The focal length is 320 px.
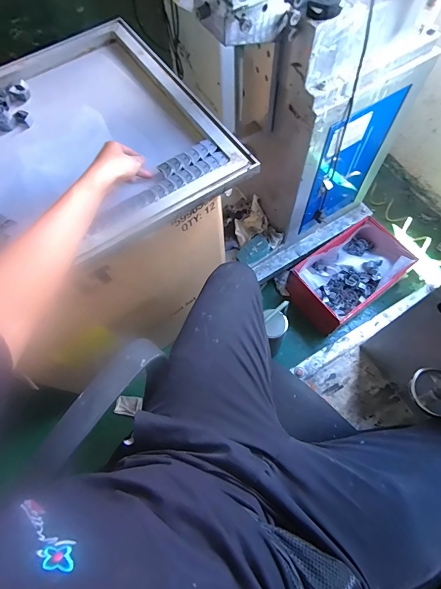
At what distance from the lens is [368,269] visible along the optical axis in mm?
1156

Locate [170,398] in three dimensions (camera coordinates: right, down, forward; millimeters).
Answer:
(-81, 171, 531)

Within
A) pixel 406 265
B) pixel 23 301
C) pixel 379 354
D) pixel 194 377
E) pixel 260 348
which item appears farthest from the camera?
pixel 406 265

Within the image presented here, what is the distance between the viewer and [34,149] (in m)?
0.69

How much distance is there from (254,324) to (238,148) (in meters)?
0.33

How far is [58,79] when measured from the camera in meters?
0.76

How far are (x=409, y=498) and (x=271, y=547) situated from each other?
232 mm

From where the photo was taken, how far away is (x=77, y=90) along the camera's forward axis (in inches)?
29.32

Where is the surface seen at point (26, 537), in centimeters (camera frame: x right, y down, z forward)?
(-12.5, 15.7, 20.9)

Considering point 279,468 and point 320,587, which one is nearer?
point 320,587

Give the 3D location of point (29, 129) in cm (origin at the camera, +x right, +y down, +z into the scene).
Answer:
(-41.2, -35.7, 70.1)

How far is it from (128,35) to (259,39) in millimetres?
365

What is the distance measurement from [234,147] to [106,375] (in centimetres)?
46.1

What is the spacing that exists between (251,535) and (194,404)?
0.20 meters

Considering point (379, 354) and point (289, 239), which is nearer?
point (379, 354)

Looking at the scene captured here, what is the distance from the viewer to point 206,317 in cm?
60.8

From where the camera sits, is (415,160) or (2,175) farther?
(415,160)

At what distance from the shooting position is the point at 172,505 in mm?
331

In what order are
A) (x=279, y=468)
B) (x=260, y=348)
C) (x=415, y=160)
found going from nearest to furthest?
(x=279, y=468)
(x=260, y=348)
(x=415, y=160)

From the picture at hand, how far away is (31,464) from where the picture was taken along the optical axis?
431 millimetres

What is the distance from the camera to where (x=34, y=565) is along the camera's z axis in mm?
196

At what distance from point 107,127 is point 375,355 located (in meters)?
0.94

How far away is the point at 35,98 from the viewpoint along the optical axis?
74.1 cm
